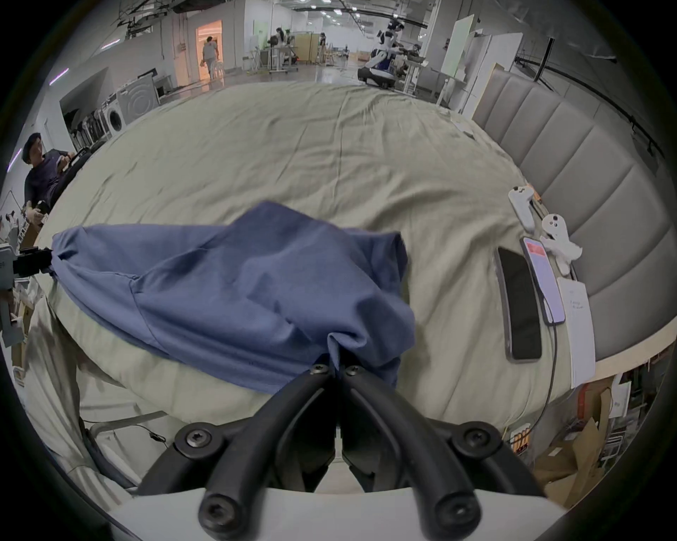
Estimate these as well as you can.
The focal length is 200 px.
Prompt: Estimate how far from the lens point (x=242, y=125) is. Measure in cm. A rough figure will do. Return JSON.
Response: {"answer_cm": 34}

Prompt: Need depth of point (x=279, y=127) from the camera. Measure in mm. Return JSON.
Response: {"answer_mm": 332}

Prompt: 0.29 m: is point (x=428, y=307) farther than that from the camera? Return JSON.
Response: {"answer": false}

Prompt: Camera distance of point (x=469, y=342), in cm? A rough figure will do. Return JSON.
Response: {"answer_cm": 17}

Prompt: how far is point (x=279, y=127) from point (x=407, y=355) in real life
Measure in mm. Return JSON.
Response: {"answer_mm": 447}

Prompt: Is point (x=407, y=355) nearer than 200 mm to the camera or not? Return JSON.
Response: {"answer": true}

